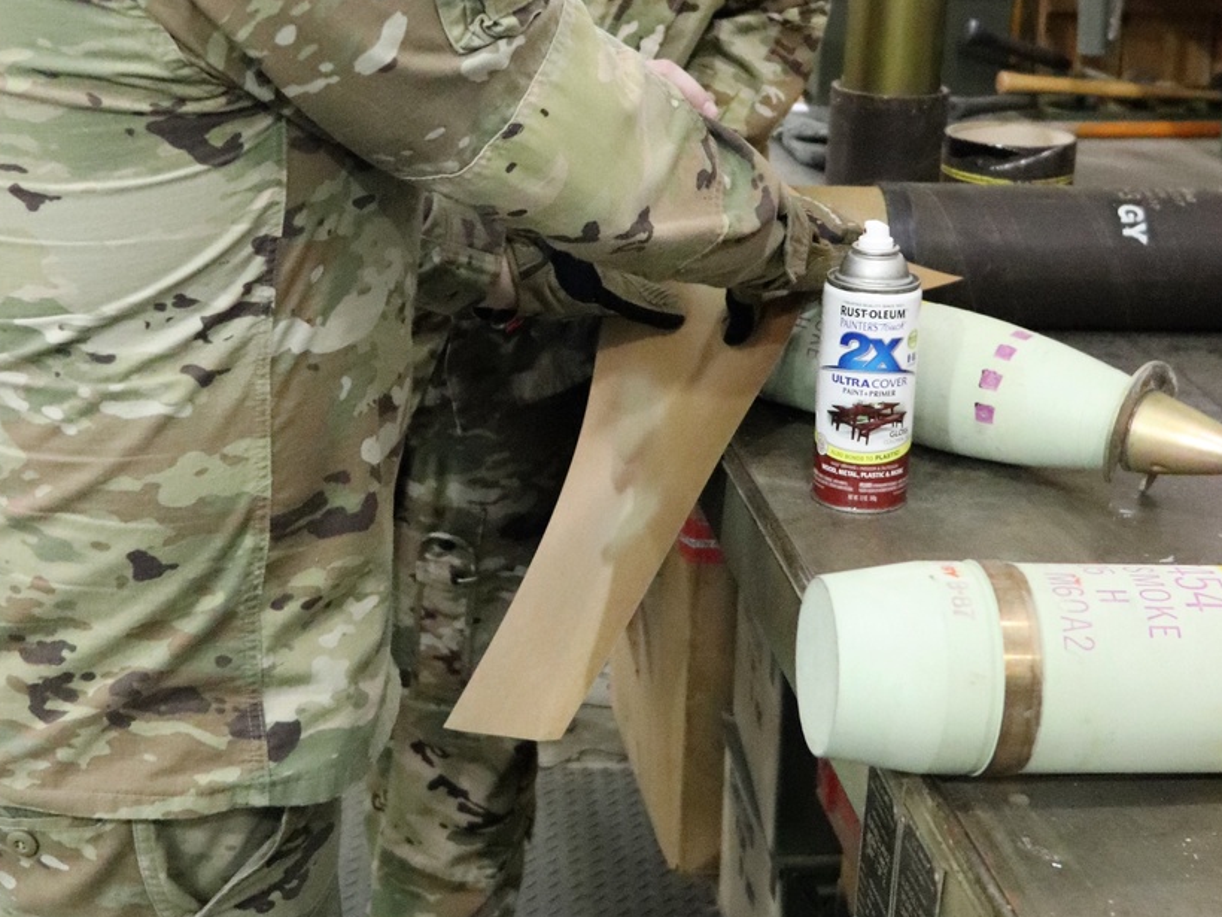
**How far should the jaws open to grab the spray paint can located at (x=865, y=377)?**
About 7cm.

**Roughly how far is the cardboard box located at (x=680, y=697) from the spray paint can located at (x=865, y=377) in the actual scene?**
About 93cm.

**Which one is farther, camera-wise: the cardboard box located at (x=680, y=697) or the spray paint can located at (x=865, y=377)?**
The cardboard box.

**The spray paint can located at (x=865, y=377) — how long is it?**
About 22cm.

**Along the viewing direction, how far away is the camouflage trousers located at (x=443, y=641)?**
About 264cm.

